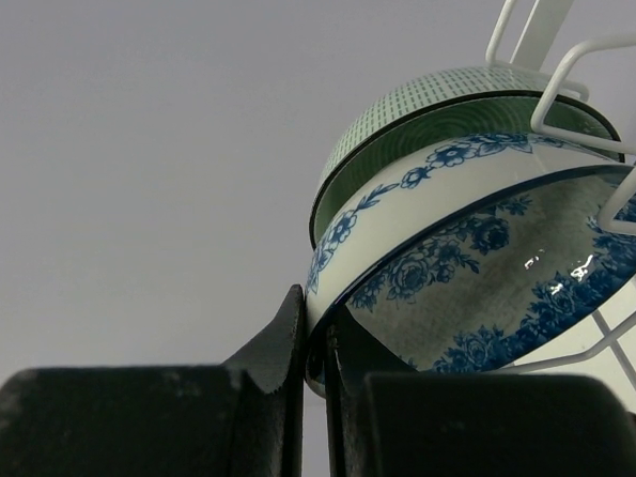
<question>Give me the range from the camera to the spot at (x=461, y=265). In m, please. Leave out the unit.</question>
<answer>0.172</answer>
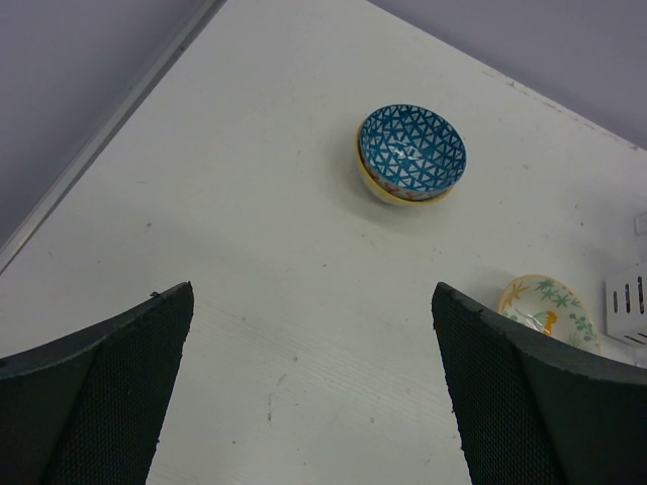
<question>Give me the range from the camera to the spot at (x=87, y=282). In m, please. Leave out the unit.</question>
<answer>0.350</answer>
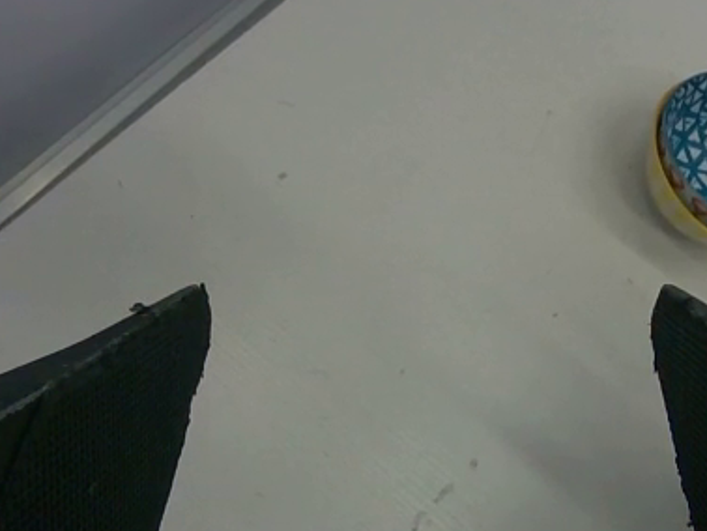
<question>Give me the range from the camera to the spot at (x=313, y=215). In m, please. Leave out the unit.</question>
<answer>0.424</answer>
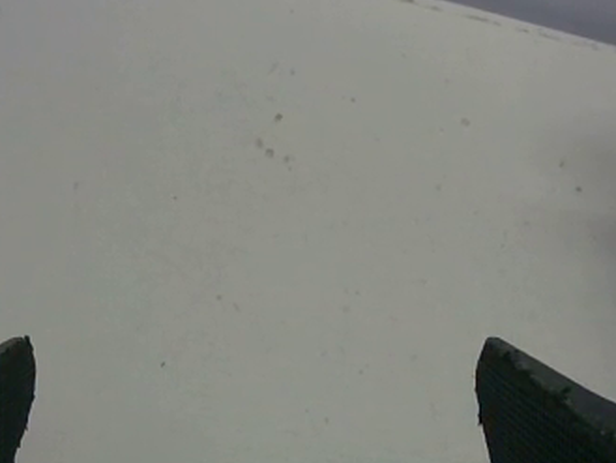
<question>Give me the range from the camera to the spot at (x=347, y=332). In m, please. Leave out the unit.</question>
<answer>0.475</answer>
